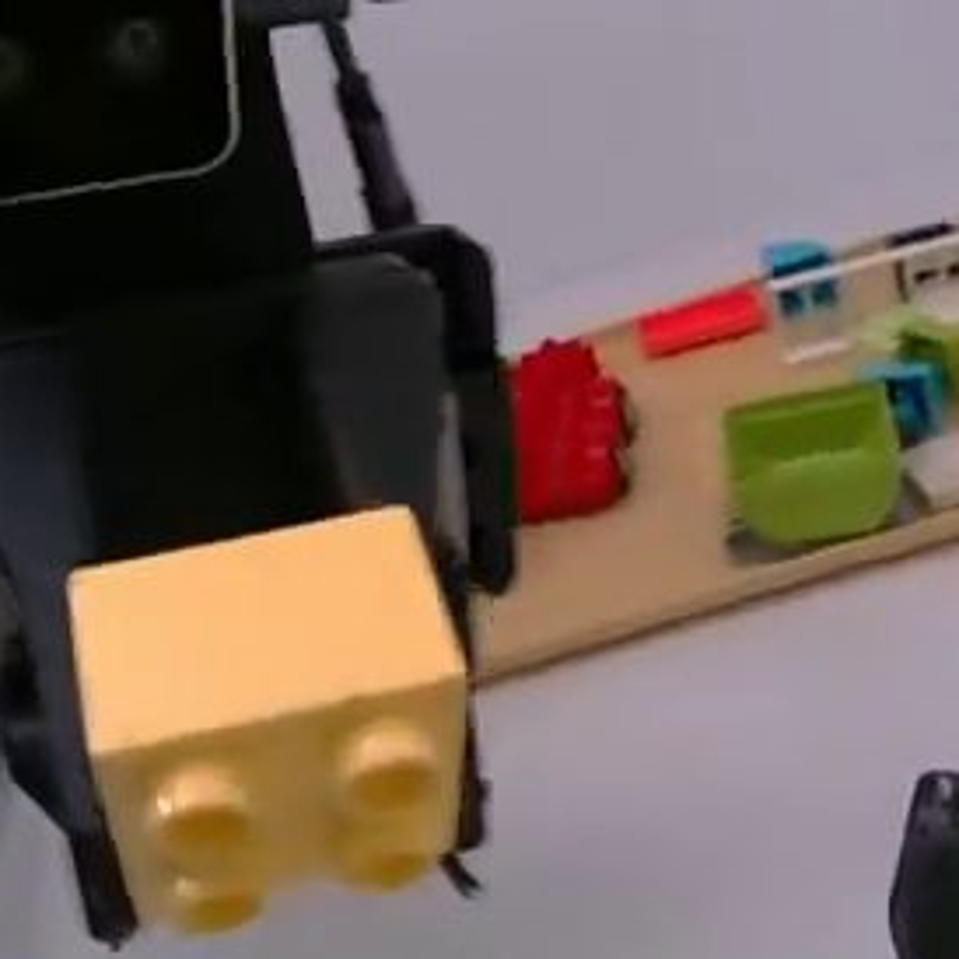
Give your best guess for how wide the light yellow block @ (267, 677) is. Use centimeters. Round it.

3

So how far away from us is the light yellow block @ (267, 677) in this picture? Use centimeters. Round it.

12

